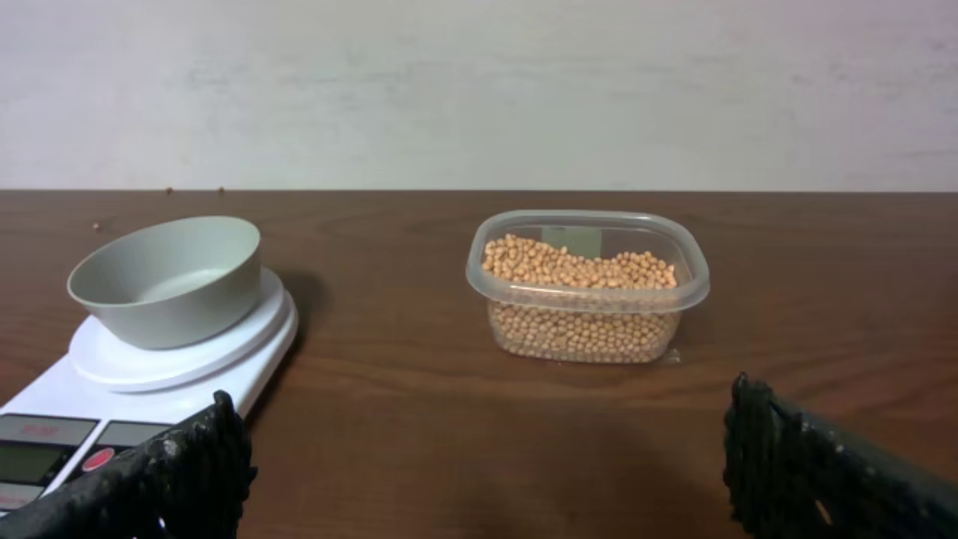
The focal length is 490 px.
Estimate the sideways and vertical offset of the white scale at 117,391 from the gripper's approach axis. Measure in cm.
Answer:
22.8 to the left, then 12.8 down
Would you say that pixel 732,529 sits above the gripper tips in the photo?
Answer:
no
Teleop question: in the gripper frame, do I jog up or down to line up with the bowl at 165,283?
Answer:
down
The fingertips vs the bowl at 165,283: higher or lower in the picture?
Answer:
lower
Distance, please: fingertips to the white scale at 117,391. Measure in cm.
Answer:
31.3
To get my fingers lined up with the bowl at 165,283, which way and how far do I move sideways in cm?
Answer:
24.3 to the left
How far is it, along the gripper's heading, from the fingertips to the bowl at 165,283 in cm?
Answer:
26.3
